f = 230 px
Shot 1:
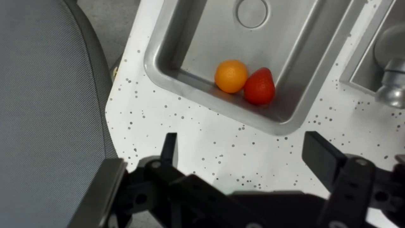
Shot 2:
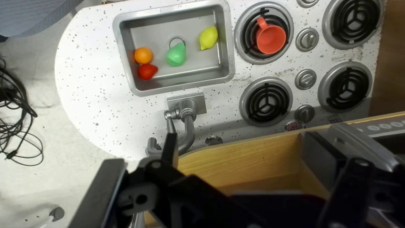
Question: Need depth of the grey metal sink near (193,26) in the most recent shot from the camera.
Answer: 55.2 centimeters

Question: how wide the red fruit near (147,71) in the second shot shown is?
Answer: 4.3 centimeters

